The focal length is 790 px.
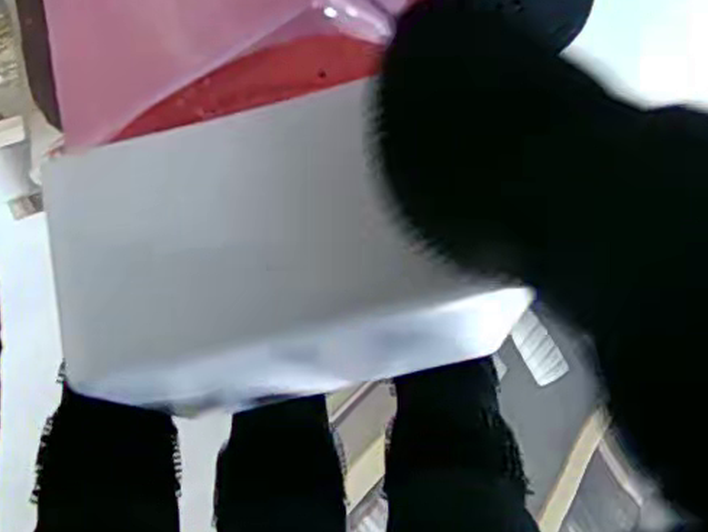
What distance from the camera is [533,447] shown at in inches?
38.11

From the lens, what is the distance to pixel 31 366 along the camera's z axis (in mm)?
626

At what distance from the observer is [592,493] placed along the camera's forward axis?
1006mm

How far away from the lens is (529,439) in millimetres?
968

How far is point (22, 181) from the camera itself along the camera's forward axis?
68.8 cm

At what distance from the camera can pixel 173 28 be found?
0.334 ft

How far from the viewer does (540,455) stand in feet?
3.187

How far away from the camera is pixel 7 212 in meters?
0.668

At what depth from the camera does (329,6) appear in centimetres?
9.7

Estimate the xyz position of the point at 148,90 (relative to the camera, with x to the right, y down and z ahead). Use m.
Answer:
(-0.027, -0.023, 0.102)
